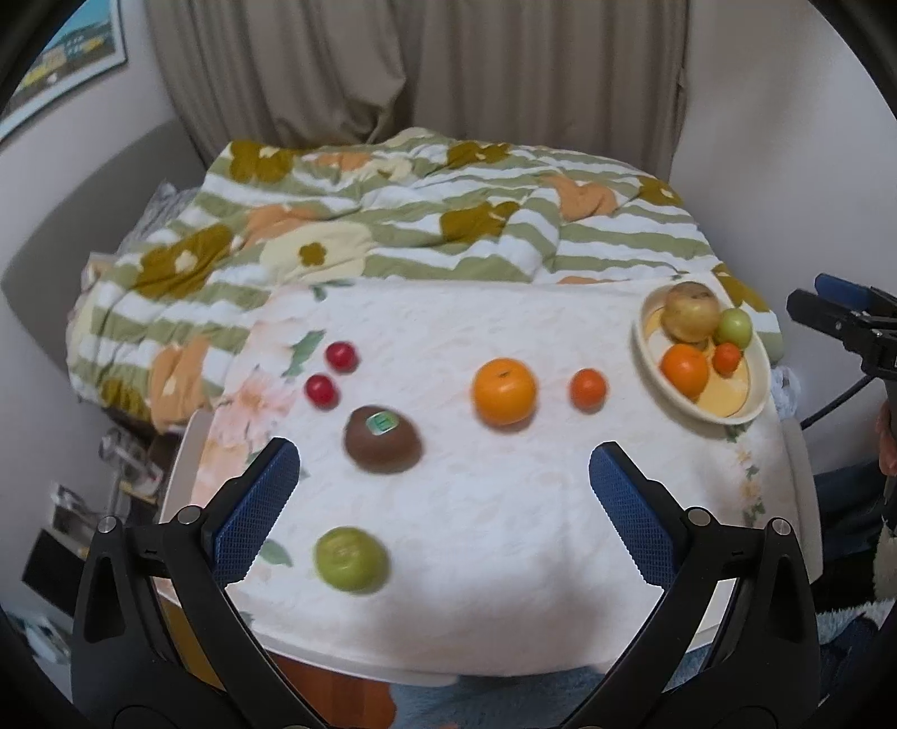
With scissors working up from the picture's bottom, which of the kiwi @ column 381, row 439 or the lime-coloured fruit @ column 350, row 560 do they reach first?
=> The lime-coloured fruit
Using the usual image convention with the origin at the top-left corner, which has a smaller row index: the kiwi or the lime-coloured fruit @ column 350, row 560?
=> The kiwi
